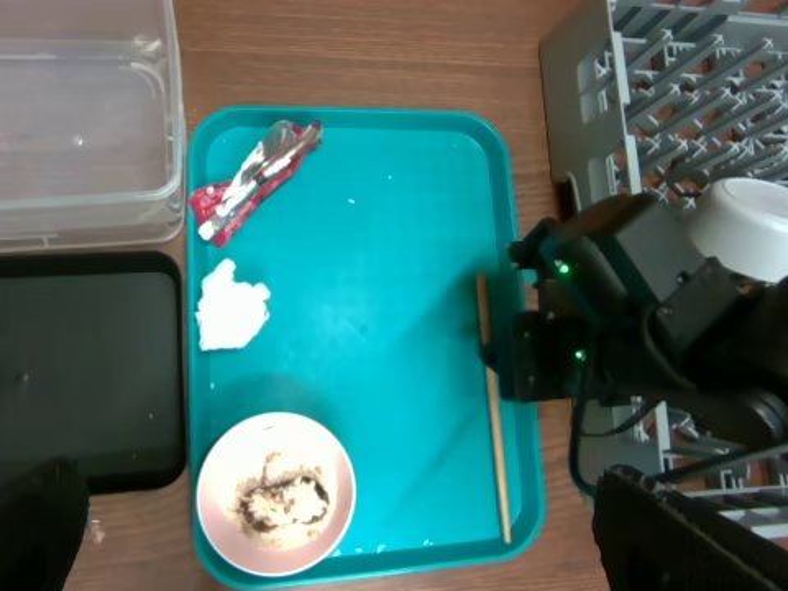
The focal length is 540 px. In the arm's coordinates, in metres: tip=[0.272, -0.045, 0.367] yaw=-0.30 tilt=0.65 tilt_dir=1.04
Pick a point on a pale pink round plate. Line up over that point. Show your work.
Pale pink round plate: pixel (284, 434)
Going straight down, the gripper lands at: (266, 413)
Gap right in the picture ≈ 0.016 m
Gap up in the picture ≈ -0.017 m
Picture right, in the arm's axes = (cos(yaw), sin(yaw)) = (cos(-0.30), sin(-0.30)) = (0.955, -0.296)
Picture up, in the arm's axes = (-sin(yaw), cos(yaw)) = (0.296, 0.955)
Move = gap right × picture right + gap up × picture up = 0.016 × (0.955, -0.296) + (-0.017) × (0.296, 0.955) = (0.010, -0.021) m
Goal = tip + move = (0.272, -0.045) + (0.010, -0.021) = (0.282, -0.066) m
Distance to move = √(0.010² + (-0.021)²) = 0.023 m
Already lined up (within 0.02 m)? 0.023 ≥ 0.02, so no
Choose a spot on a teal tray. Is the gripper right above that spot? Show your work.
Teal tray: pixel (368, 243)
Going straight down, the gripper lands at: (266, 413)
Gap right in the picture ≈ 0.090 m
Gap up in the picture ≈ 0.153 m
Picture right, in the arm's axes = (cos(yaw), sin(yaw)) = (cos(-0.30), sin(-0.30)) = (0.955, -0.296)
Picture up, in the arm's axes = (-sin(yaw), cos(yaw)) = (0.296, 0.955)
Move = gap right × picture right + gap up × picture up = 0.090 × (0.955, -0.296) + 0.153 × (0.296, 0.955) = (0.131, 0.119) m
Goal = tip + move = (0.272, -0.045) + (0.131, 0.119) = (0.403, 0.074) m
Distance to move = √(0.131² + 0.119²) = 0.177 m
Lined up (within 0.02 m)? 0.177 ≥ 0.02, so no
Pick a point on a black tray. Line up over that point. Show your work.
Black tray: pixel (0, 360)
Going straight down, the gripper lands at: (266, 413)
Gap right in the picture ≈ -0.214 m
Gap up in the picture ≈ 0.039 m
Picture right, in the arm's axes = (cos(yaw), sin(yaw)) = (cos(-0.30), sin(-0.30)) = (0.955, -0.296)
Picture up, in the arm's axes = (-sin(yaw), cos(yaw)) = (0.296, 0.955)
Move = gap right × picture right + gap up × picture up = -0.214 × (0.955, -0.296) + 0.039 × (0.296, 0.955) = (-0.193, 0.101) m
Goal = tip + move = (0.272, -0.045) + (-0.193, 0.101) = (0.079, 0.056) m
Distance to move = √((-0.193)² + 0.101²) = 0.218 m
Already lined up (within 0.02 m)? 0.218 ≥ 0.02, so no
